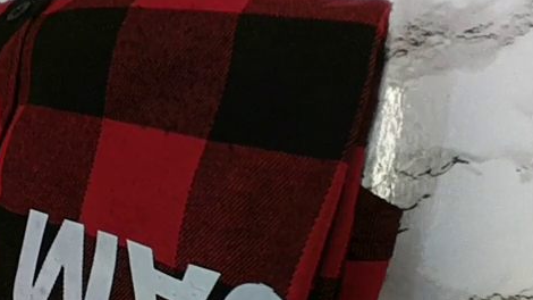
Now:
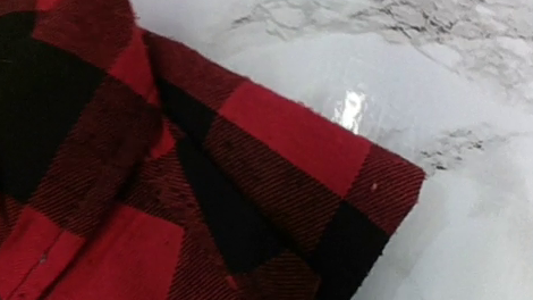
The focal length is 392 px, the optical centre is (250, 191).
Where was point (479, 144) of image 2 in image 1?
out of view
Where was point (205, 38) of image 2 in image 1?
out of view
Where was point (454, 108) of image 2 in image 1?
out of view
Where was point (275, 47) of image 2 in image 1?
out of view
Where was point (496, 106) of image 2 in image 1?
out of view
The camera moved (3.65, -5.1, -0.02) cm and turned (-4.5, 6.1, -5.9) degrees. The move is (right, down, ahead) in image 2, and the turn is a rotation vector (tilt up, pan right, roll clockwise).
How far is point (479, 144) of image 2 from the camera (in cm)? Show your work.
Same point in image 1: out of view, so can't triangulate
Depth by eye ≈ 11.1 cm
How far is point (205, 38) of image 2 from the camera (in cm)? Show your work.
Same point in image 1: out of view, so can't triangulate
Depth by eye ≈ 13.2 cm
